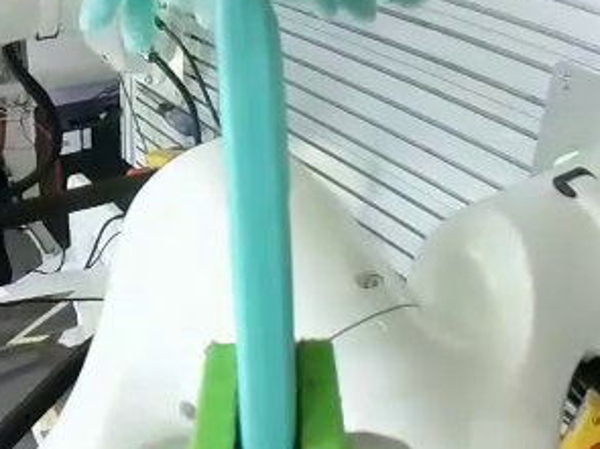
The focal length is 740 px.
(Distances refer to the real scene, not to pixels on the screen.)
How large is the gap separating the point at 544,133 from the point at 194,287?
39.4cm

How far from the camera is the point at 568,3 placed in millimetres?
545

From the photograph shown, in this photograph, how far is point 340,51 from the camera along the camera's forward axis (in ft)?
2.546

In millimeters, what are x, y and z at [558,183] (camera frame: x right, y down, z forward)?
(153, -24, 416)

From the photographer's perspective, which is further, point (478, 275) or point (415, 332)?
point (478, 275)

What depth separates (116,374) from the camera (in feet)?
1.001

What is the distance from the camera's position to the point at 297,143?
0.877 metres

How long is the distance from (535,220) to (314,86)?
1.599 ft

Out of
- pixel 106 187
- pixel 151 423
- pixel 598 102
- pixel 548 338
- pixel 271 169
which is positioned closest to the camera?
pixel 271 169

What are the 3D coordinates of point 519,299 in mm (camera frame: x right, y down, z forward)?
(106, 36, 340)

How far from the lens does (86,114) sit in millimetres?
2469

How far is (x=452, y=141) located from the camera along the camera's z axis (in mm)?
687

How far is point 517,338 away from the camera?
0.330 meters

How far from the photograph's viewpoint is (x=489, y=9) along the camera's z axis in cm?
61.1

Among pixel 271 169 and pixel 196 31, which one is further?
pixel 196 31

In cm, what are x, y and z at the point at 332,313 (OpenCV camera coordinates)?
(1.4, 3.8, 31.1)

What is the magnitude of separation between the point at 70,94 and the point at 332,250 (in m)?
2.394

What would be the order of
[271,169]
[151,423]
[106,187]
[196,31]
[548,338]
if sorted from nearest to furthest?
[271,169], [151,423], [548,338], [106,187], [196,31]

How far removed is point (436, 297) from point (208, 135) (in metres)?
0.707

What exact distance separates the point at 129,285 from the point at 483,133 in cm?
42.9

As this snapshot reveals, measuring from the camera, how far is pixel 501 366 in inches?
12.73

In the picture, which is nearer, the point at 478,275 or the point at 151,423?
the point at 151,423

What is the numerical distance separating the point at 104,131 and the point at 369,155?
1838 millimetres
